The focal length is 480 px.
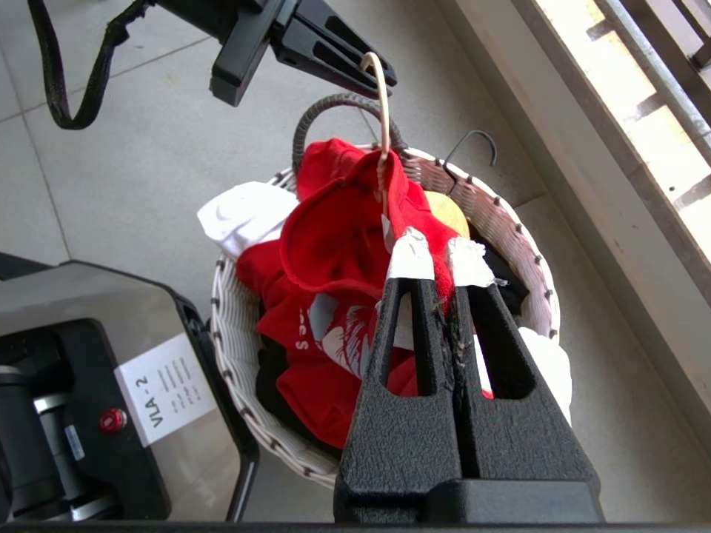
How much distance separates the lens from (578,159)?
718mm

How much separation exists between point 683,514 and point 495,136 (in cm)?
72.0

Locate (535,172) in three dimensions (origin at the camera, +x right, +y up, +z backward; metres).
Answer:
(0.338, 0.178, -0.873)

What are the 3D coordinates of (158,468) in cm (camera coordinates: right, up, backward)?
(-22.6, -23.3, -56.9)

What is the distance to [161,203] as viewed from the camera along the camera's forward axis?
933 mm

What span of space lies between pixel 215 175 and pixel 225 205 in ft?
1.428

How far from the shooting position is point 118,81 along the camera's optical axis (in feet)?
3.316

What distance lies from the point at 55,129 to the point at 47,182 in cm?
11.4

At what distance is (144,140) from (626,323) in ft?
3.161

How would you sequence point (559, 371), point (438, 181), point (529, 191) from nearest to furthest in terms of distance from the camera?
point (559, 371) → point (438, 181) → point (529, 191)

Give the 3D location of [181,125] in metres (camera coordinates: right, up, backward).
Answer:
(-0.339, 0.278, -0.972)

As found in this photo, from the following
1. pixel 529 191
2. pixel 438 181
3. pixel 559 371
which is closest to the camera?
pixel 559 371

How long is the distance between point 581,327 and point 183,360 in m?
0.632

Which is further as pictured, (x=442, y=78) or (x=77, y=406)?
(x=442, y=78)

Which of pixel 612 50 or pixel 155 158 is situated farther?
pixel 155 158

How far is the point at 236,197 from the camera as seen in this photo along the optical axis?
1.759ft

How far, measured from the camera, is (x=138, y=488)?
0.568 meters

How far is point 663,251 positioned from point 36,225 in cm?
106.5

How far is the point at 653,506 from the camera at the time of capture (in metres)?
0.724

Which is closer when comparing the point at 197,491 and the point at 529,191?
the point at 197,491

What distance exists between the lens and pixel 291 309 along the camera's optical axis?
0.431 metres

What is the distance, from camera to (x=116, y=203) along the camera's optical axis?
0.941m

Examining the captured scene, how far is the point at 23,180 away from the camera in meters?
0.971
